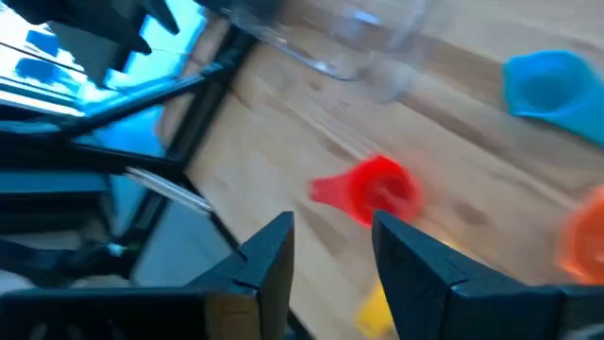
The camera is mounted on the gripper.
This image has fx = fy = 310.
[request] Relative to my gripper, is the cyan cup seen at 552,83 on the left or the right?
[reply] right
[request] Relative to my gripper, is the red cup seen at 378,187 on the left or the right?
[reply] right
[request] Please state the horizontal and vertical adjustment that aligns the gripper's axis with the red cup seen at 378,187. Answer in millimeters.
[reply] 73 to the right and 91 down
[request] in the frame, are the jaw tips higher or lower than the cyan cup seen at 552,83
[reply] lower
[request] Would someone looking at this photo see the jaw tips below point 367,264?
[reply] no
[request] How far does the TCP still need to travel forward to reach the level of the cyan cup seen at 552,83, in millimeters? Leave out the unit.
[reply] 203
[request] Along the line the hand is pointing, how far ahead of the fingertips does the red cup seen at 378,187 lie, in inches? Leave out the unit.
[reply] 9.4
